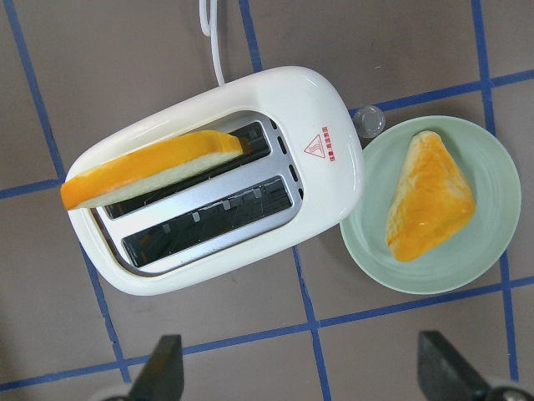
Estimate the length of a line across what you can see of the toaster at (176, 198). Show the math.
True size ≈ 21.6 cm
Endpoints: (80, 239), (353, 125)
Size in the image = √((353 − 80)² + (239 − 125)²) = 296 px
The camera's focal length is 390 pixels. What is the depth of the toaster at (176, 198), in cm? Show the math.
Depth = focal length × true size ÷ size in the image = 390 × 21.6 ÷ 296 = 28.5 cm
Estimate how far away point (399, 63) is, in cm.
41.6
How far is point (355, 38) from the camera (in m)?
0.411
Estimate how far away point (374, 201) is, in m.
0.442
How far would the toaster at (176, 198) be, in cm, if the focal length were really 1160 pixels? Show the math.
Depth = focal length × true size ÷ size in the image = 1160 × 21.6 ÷ 296 = 84.6 cm
